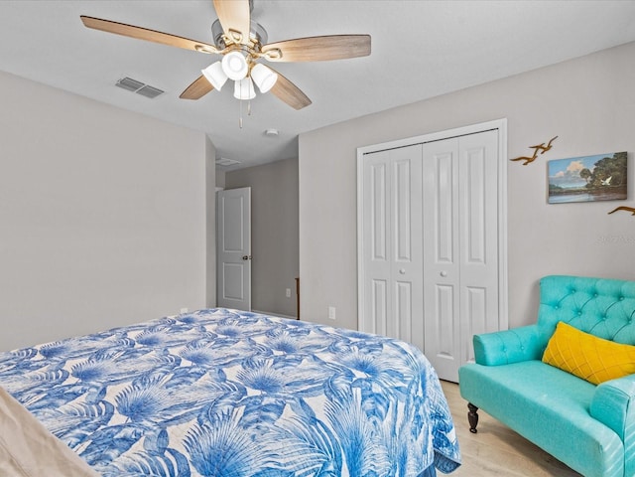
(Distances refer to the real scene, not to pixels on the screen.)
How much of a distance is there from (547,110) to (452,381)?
7.46 ft

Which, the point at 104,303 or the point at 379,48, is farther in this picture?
the point at 104,303

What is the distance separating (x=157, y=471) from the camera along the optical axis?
0.73 metres

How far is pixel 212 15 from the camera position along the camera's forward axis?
190 cm

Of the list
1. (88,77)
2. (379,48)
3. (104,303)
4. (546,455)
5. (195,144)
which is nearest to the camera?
(546,455)

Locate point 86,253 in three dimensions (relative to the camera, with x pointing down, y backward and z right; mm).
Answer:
(137, -3035, -2048)

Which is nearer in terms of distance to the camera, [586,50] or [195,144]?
[586,50]

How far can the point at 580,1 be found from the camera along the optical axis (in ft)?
5.99

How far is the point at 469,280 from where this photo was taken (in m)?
2.85

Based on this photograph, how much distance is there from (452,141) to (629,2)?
50.8 inches

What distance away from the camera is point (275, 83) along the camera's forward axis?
2053 millimetres

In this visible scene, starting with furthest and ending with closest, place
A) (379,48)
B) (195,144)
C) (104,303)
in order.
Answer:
(195,144) > (104,303) > (379,48)

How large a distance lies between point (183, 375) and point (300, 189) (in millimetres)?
3077

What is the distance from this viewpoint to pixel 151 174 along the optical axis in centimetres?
354

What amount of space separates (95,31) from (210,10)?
784 mm

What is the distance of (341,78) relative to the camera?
8.73 feet

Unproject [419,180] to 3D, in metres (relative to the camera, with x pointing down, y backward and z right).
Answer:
(-0.53, -3.13, 0.93)

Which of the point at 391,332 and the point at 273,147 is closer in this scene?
the point at 391,332

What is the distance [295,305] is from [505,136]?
3533mm

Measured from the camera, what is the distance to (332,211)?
378 cm

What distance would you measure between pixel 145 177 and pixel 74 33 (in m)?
1.55

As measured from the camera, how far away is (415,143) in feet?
10.3

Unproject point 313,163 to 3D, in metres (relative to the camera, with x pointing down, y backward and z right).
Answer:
(-0.87, -3.96, -0.05)
